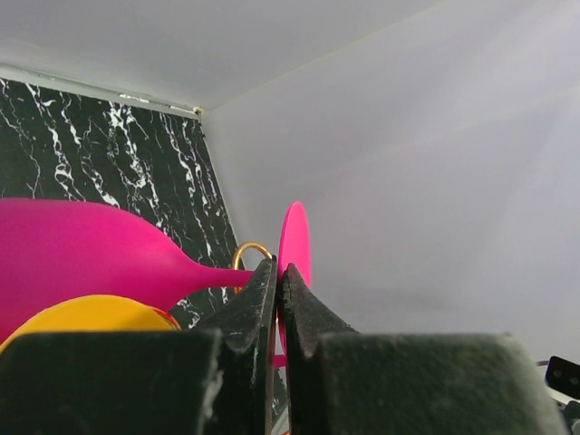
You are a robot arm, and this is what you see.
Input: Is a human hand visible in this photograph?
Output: No, there is no human hand visible in the photograph.
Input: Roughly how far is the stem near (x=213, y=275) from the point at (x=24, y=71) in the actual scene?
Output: About 520 mm.
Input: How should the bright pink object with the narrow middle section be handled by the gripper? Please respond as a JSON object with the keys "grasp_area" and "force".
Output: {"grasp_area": "narrow middle section", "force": "gentle"}
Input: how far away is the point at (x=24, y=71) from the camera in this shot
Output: 482 mm or so.
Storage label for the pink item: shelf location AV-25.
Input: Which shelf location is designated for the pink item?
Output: AV-25
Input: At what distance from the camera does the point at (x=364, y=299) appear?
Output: 778 mm, roughly.
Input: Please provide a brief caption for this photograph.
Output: Black gripper beside a bright pink object
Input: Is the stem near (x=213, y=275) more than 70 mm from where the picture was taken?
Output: Yes
